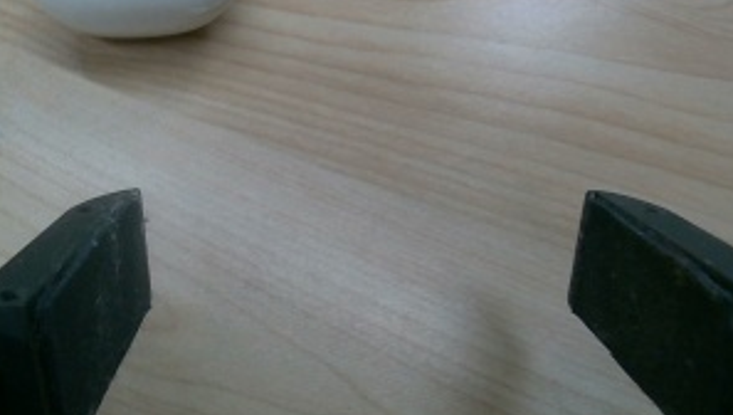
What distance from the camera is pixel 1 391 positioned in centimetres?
5.9

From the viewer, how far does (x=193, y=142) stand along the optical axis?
12.9cm

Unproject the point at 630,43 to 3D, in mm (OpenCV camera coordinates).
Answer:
(76, -47, 160)

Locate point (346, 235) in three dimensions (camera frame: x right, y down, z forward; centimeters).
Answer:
(-0.5, 0.6, 12.4)

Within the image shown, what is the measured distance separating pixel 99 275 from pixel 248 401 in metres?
0.046

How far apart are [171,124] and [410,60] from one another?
0.218 ft

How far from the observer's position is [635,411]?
0.377 ft

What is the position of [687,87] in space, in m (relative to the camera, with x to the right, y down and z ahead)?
(0.088, -0.033, 0.155)

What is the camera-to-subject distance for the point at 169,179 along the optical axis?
0.407 ft

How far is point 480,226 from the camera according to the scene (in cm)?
12.9

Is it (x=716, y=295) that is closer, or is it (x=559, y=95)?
(x=716, y=295)

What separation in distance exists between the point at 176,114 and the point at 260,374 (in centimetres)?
6.7

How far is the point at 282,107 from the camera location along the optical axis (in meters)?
0.137

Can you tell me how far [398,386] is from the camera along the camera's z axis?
0.363 feet

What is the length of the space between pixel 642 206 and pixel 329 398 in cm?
6.7

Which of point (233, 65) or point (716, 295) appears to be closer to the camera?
point (716, 295)

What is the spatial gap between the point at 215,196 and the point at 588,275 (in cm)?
8.0

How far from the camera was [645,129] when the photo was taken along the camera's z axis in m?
0.147

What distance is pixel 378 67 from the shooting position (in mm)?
146

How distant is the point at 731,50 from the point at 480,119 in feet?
0.269

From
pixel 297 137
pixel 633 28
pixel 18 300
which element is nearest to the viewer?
pixel 18 300

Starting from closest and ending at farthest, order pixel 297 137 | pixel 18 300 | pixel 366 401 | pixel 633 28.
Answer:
pixel 18 300, pixel 366 401, pixel 297 137, pixel 633 28

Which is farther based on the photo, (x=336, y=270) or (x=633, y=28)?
(x=633, y=28)
